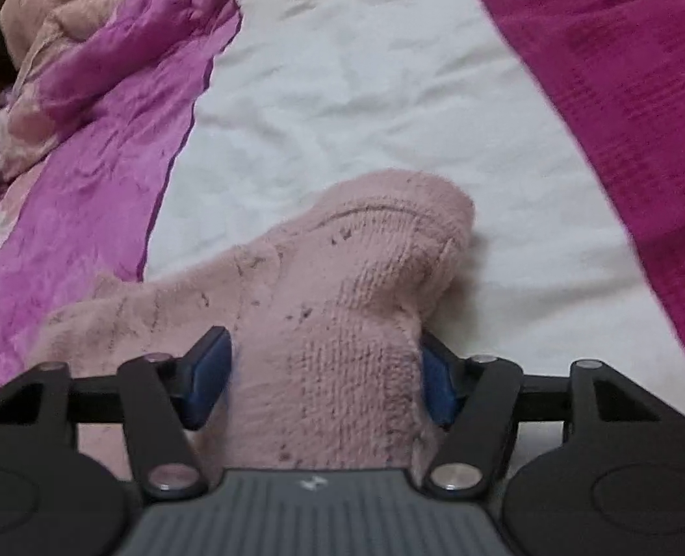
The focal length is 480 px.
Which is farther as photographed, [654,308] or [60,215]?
[60,215]

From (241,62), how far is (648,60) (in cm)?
38.3

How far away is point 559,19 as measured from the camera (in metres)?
0.226

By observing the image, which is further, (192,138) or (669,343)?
(192,138)

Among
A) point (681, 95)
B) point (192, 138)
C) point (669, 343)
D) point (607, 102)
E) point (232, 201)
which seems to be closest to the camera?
point (669, 343)

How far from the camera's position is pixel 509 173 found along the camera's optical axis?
0.207 meters

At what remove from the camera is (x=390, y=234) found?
14.7 centimetres

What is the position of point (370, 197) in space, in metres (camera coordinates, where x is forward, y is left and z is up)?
(0.161, -0.009, 0.027)

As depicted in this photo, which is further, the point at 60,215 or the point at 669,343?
the point at 60,215

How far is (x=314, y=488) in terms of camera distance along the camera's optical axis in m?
0.058

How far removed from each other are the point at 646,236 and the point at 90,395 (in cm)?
18.2

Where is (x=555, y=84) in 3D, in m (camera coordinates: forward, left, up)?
(0.216, -0.111, 0.095)

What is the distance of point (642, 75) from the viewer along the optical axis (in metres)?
0.182

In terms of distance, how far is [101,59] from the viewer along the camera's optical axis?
1.943ft

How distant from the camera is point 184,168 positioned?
381mm

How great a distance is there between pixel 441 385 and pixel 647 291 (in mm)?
98

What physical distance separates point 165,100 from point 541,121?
0.450 meters

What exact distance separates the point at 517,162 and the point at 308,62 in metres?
0.222

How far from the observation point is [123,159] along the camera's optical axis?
18.76 inches

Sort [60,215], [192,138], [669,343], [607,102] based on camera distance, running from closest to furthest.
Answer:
[669,343]
[607,102]
[192,138]
[60,215]

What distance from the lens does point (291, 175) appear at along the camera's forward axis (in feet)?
0.948

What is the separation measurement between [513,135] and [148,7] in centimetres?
67.1

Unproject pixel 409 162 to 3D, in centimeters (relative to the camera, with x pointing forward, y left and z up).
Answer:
(24.2, -3.5, 5.9)
